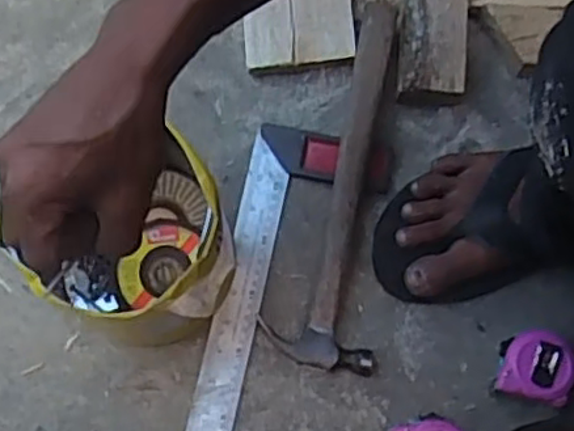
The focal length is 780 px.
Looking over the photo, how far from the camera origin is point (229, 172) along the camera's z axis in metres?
0.700

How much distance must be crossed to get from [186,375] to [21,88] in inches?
11.99

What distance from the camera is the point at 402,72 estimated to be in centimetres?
68.3

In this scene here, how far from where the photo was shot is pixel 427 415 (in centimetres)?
61.7

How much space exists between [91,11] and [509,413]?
517 millimetres

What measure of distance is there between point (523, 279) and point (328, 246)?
0.546 ft

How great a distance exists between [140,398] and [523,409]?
31.2 centimetres

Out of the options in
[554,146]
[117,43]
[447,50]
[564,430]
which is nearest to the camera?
[554,146]

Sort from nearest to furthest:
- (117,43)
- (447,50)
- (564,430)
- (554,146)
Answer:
(554,146)
(117,43)
(564,430)
(447,50)

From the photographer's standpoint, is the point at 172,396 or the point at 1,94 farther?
the point at 1,94

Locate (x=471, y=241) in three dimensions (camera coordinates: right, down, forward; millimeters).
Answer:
(149, 21, 630)

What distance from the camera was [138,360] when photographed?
650 mm

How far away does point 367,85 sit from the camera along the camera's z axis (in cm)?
66.7

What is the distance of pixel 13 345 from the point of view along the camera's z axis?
2.158 feet

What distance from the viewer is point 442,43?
0.688m

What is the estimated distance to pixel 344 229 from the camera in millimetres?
653

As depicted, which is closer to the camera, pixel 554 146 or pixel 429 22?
pixel 554 146

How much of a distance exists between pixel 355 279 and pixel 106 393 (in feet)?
0.747

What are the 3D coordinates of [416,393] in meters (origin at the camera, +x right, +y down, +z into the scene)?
(0.106, 0.146, 0.640)

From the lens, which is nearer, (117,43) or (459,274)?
(117,43)

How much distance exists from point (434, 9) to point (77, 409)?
458 millimetres

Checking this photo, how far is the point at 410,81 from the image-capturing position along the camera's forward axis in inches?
26.84

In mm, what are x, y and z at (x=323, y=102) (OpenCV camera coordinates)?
(33, -102, 713)
